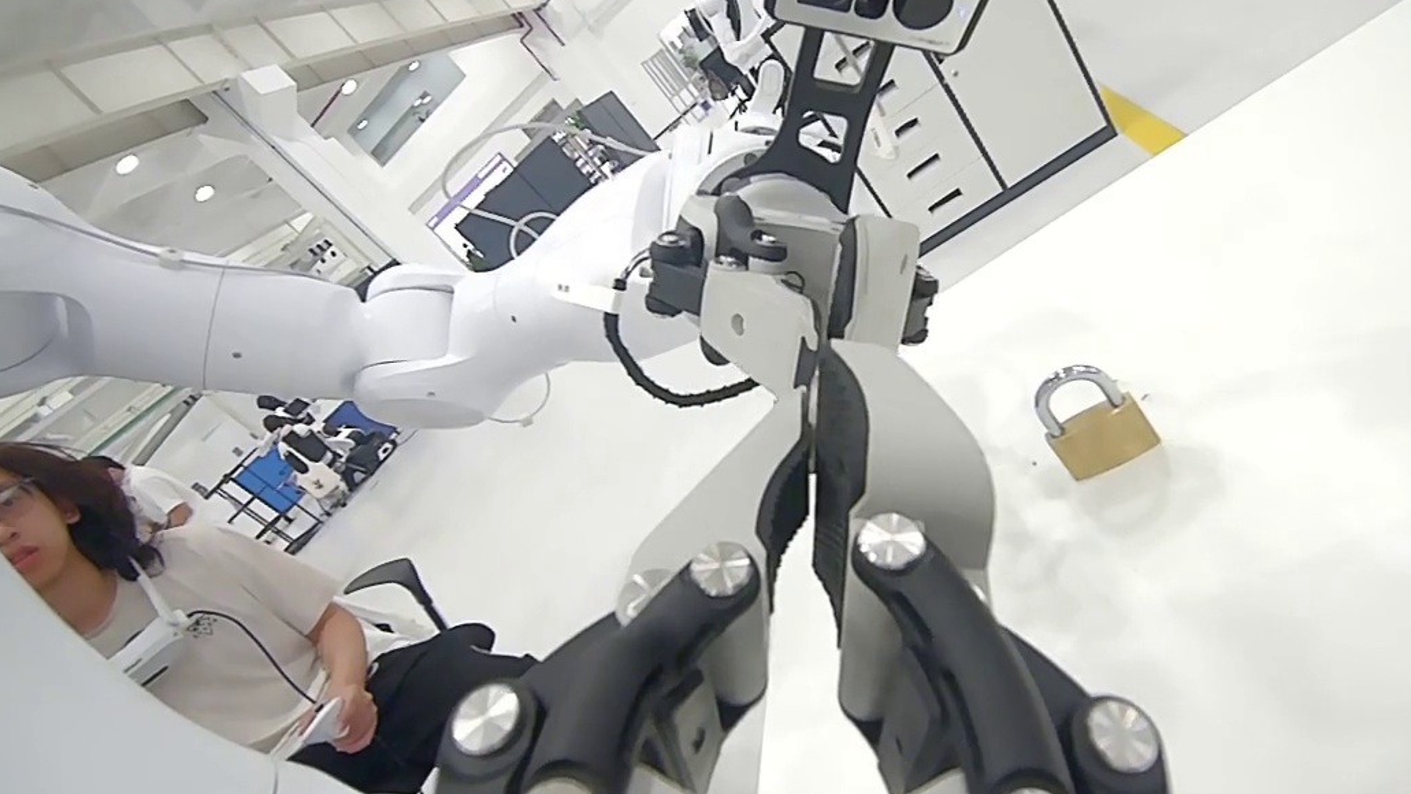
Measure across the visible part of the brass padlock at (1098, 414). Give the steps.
True size ≈ 4.2 cm
Opposite edges: (1049, 446), (1129, 394)
Apparent size = √((1129 - 1049)² + (446 - 394)²) = 95 px
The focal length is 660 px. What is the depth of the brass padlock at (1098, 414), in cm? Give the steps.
Depth = focal length × true size / apparent size = 660 × 4.2 / 95 = 29.2 cm
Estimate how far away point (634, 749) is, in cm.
7.0
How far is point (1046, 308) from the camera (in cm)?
43.8
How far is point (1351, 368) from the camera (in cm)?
26.1
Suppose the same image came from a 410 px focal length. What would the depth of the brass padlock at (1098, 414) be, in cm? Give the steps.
Depth = focal length × true size / apparent size = 410 × 4.2 / 95 = 18.1 cm
